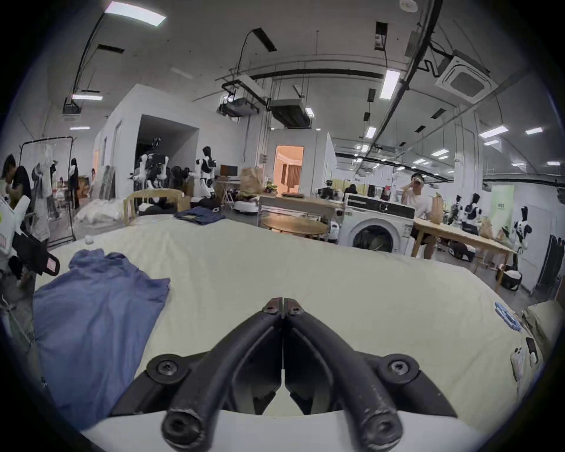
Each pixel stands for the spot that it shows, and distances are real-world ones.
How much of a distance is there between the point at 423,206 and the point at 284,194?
5.814 ft

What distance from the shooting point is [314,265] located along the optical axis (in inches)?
23.52

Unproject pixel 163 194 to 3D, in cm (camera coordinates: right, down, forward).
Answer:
(-126.3, -33.7, 147.4)

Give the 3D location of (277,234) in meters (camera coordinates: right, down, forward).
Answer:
(-0.027, 0.044, 0.950)

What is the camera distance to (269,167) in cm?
639.9

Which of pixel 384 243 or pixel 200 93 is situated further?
pixel 200 93

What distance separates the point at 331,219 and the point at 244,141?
5675mm

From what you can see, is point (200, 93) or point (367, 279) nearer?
point (367, 279)

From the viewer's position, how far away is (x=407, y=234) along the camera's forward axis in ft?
3.625

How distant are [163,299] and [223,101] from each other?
20.772ft

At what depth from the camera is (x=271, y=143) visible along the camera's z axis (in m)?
6.164

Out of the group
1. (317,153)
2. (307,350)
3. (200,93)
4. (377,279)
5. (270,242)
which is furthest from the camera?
(317,153)

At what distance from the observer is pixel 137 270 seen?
35.4cm

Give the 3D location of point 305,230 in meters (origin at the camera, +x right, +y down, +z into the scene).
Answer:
(0.221, 0.041, 1.607)

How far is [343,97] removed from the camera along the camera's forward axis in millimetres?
4424

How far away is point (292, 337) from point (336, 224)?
1439mm

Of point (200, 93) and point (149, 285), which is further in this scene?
point (200, 93)

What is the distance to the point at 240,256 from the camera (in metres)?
0.585

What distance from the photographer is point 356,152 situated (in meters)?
6.445

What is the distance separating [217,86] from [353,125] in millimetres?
4947

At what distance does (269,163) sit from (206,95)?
3553 millimetres

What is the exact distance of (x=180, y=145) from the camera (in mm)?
4205

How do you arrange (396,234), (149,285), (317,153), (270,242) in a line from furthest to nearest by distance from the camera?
1. (317,153)
2. (396,234)
3. (270,242)
4. (149,285)
